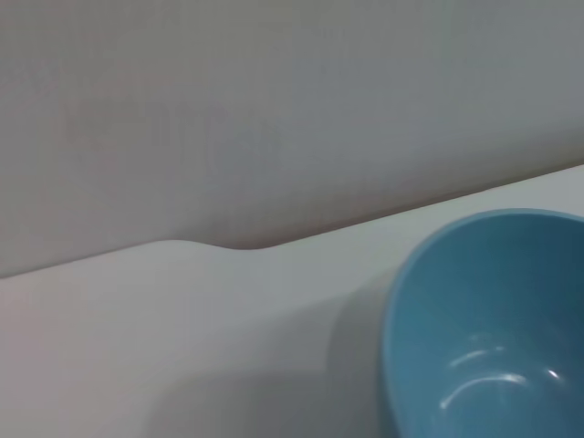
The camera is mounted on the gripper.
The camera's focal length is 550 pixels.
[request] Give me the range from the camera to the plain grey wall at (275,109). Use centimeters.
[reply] roughly 27.7 centimeters
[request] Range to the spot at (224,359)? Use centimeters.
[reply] roughly 26.9 centimeters
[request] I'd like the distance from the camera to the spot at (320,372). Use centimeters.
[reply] roughly 26.7 centimeters
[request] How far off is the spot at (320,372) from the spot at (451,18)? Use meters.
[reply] roughly 0.183 meters
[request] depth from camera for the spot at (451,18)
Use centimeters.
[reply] roughly 27.3 centimeters
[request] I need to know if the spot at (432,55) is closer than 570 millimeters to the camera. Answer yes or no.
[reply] yes
